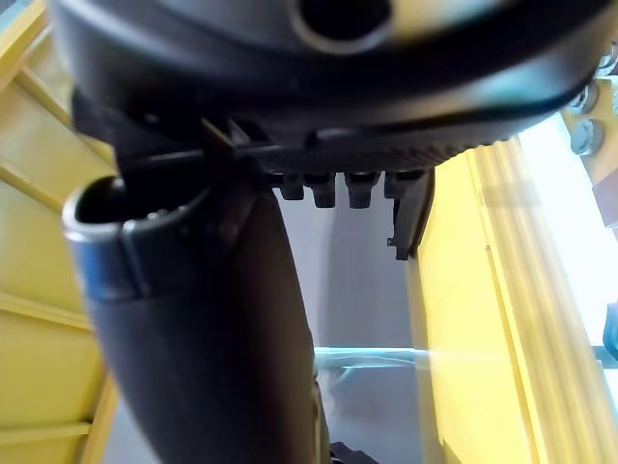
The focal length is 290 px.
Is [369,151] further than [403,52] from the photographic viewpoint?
Yes

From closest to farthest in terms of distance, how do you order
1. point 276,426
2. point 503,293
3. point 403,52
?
point 403,52 < point 276,426 < point 503,293

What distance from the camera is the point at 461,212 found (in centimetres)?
25.4

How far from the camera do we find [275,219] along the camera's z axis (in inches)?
3.02

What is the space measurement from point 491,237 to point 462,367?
0.480 feet

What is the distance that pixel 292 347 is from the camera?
0.072m

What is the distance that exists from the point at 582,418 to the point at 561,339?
0.131 feet

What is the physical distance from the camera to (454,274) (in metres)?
0.286

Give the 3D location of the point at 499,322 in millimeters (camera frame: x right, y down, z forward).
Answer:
(118, 54, 186)

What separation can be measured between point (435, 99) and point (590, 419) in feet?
0.652

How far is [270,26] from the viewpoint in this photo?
4.3 cm

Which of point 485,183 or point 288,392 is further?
point 485,183

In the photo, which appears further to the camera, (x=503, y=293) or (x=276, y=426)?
(x=503, y=293)

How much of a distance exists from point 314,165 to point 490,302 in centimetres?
18.4

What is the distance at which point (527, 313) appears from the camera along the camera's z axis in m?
0.173

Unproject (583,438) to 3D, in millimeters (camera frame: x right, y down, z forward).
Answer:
(139, 104, 146)

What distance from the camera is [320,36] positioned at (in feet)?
0.143

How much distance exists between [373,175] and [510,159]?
0.541 ft

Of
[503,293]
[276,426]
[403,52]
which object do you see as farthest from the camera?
[503,293]

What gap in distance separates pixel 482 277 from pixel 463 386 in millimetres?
123

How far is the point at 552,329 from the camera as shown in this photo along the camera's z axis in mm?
168

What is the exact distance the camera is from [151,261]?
46 millimetres

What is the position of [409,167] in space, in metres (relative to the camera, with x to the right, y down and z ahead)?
(0.026, -0.019, 0.081)
